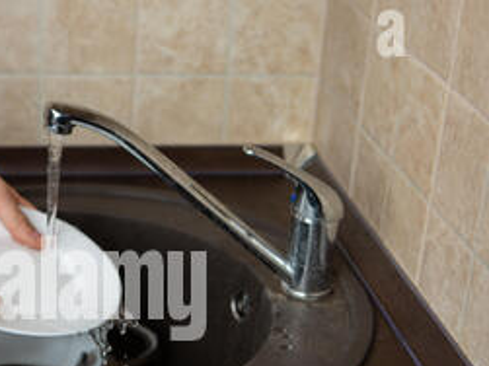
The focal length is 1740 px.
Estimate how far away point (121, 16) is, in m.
1.684
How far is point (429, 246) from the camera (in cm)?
143.1
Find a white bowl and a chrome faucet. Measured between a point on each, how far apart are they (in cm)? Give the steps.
White bowl: at (18, 267), depth: about 151.3 cm
Chrome faucet: at (304, 205), depth: about 142.6 cm
Difference in the image plane: about 24.3 cm
Depth difference = 151.3 - 142.6 = 8.7 cm
Total distance = sqrt(difference in the image plane^2 + depth difference^2) = sqrt(24.3^2 + 8.7^2) = 25.8 cm
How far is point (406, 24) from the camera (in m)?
1.474
